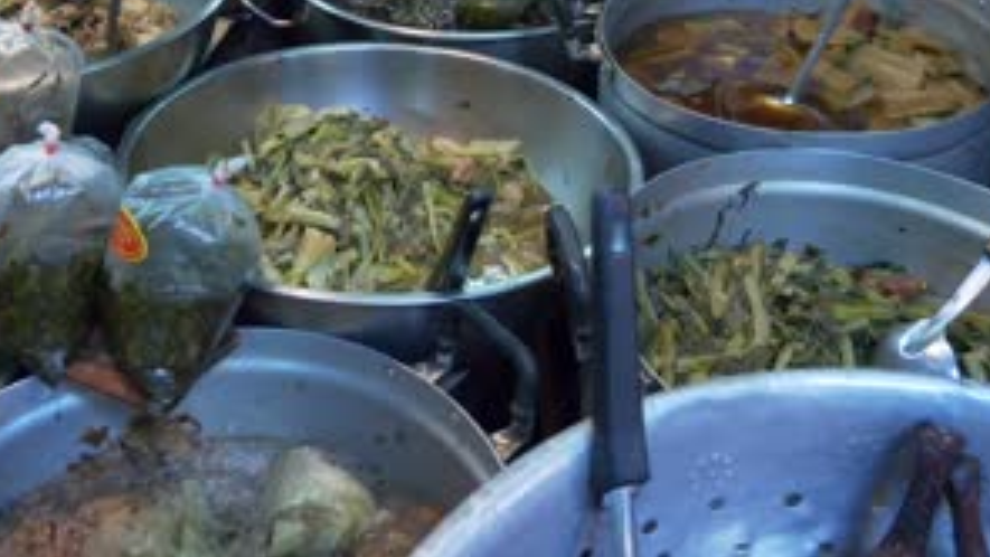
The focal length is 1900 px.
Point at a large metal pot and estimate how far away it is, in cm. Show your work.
Position in the image: (407, 105)
Endpoints: (125, 139), (635, 186)
Size in pixels = sqrt((635 - 125)^2 + (186 - 139)^2) = 512 px
True size: about 44.4 cm
Depth = focal length * true size / size in pixels = 1900 * 44.4 / 512 = 164.8 cm
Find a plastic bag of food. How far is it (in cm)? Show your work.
Position in the image: (45, 243)
Endpoints: (38, 370), (52, 125)
Size in pixels = sqrt((52 - 38)^2 + (370 - 125)^2) = 245 px
True size: about 17.2 cm
Depth = focal length * true size / size in pixels = 1900 * 17.2 / 245 = 133.4 cm
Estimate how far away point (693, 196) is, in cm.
143.3
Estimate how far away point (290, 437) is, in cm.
136.4
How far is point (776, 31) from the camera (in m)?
1.761
